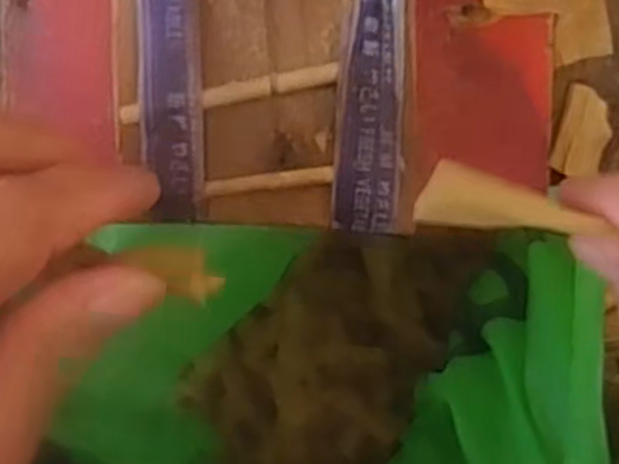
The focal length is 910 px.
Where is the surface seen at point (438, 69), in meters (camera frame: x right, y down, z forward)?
(0.039, -0.049, 0.275)

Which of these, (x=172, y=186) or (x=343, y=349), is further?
(x=343, y=349)

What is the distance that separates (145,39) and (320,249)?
32.0 centimetres

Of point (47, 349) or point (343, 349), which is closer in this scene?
point (47, 349)

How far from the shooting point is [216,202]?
0.860ft

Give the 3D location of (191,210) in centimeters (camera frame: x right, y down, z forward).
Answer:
(-3.4, -0.6, 26.2)

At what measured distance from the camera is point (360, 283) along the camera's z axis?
0.56m

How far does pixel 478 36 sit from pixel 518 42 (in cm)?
1.2

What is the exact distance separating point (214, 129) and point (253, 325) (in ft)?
1.01

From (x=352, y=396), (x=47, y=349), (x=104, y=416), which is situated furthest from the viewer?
(x=352, y=396)

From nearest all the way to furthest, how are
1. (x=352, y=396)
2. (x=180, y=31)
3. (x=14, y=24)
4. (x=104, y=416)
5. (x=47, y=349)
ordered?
1. (x=47, y=349)
2. (x=180, y=31)
3. (x=14, y=24)
4. (x=104, y=416)
5. (x=352, y=396)

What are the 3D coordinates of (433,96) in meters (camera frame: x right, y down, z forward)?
(0.038, -0.041, 0.277)

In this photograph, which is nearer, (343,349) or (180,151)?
(180,151)

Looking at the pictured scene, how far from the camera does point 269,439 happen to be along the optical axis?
552 millimetres

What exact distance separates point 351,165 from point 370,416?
32.2cm

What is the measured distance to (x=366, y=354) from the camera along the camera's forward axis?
0.55 metres

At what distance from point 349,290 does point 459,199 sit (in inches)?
13.91

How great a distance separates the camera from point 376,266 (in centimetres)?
56.0

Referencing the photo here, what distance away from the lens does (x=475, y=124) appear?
279 millimetres

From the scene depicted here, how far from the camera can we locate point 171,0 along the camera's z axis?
10.03 inches

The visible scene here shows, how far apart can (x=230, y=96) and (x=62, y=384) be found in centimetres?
9.5

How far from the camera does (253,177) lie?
0.26 metres

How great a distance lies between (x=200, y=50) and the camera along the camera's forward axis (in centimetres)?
25.7
